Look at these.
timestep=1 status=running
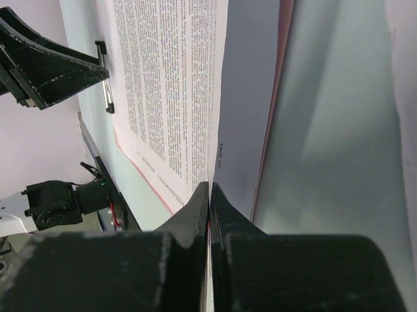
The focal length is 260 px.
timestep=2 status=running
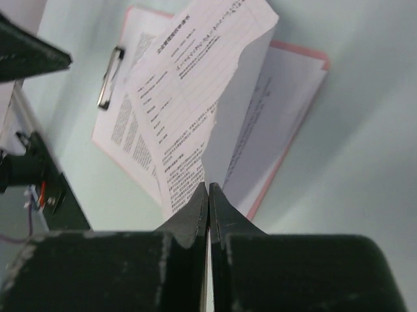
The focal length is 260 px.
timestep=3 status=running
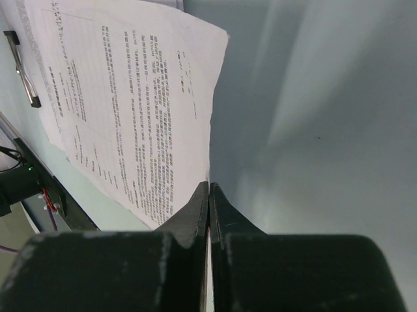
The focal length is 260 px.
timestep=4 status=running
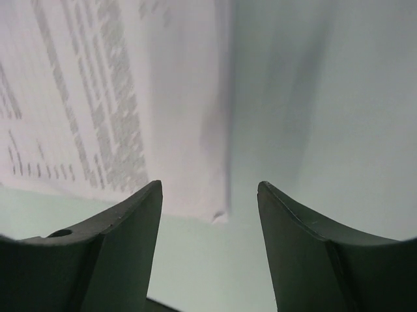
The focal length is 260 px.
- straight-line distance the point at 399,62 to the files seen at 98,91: 21.2 centimeters
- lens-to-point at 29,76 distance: 24.8 centimeters
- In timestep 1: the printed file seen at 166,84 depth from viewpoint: 20.9 centimeters
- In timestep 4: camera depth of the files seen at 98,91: 22.1 centimeters
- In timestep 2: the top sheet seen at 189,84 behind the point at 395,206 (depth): 13.1 centimeters
